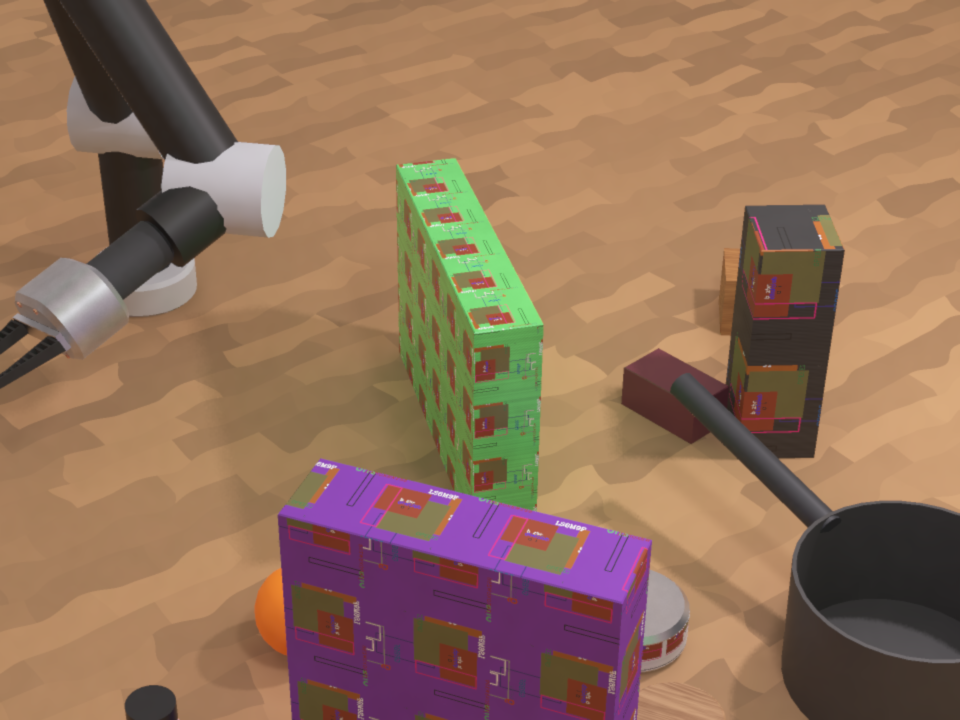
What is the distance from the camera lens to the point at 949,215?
1.832 meters

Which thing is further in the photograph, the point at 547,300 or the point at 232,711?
the point at 547,300

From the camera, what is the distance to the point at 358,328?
163.9 centimetres

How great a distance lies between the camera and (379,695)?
1036 millimetres

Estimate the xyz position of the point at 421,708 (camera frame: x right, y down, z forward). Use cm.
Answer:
(-3.4, 20.5, 102.8)

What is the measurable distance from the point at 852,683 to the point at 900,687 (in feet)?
0.109

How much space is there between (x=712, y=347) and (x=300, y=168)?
53.8 cm

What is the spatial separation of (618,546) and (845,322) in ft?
2.479

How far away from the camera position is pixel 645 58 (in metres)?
2.153

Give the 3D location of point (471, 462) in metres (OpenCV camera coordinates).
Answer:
(-0.007, 0.079, 1.350)

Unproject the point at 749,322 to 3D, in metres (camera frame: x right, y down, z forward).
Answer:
(0.218, -0.030, 1.412)

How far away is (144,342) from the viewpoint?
161.6 centimetres

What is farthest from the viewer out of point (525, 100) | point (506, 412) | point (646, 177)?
point (525, 100)

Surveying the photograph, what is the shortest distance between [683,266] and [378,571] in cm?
83.0

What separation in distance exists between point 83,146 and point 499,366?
0.501 m

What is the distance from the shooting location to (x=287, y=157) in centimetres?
192.5

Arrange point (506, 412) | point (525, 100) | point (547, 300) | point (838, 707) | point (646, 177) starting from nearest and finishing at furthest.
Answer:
point (838, 707)
point (506, 412)
point (547, 300)
point (646, 177)
point (525, 100)

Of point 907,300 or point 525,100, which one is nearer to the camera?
point 907,300

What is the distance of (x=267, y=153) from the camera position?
4.550ft

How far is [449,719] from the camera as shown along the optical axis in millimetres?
1024

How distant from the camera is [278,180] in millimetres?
1422

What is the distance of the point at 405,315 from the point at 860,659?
1.825 feet

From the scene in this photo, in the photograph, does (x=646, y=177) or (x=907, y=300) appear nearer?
(x=907, y=300)
